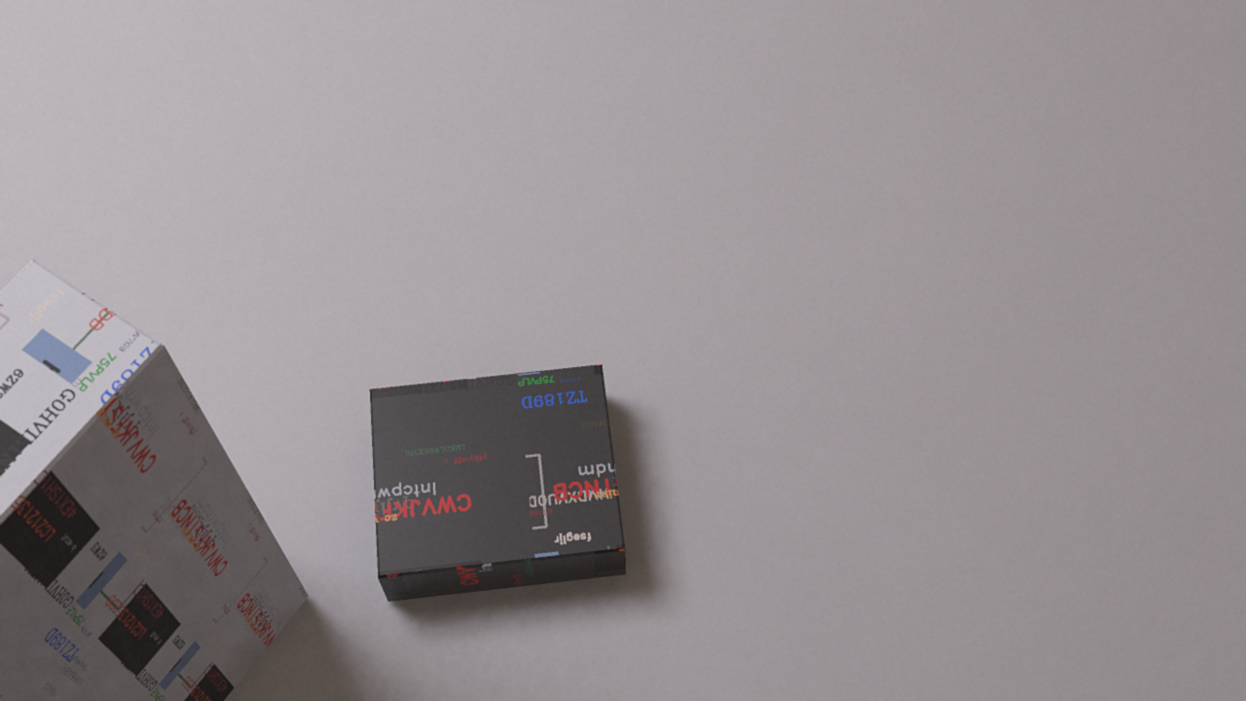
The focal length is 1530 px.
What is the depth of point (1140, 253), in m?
0.550
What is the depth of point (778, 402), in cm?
52.3
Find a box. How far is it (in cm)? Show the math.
Position in the image: (494, 483)
Edges: (374, 495), (615, 469)
Size in the image = √((615 - 374)² + (495 - 469)²) = 242 px
Physical size ≈ 7.7 cm
Depth = focal length · physical size / size in the image = 1530 · 7.7 / 242 = 48.7 cm
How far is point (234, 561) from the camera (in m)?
0.429
